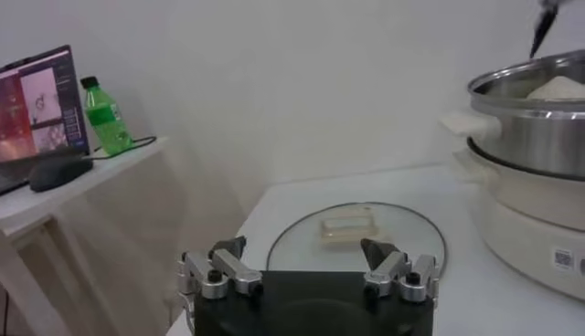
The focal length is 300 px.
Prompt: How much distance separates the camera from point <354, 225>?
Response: around 19.2 inches

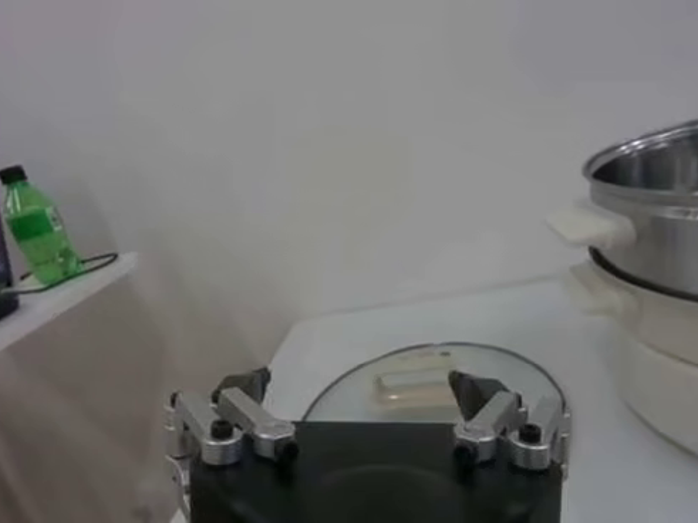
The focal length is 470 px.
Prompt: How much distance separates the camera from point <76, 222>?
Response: around 34.2 inches

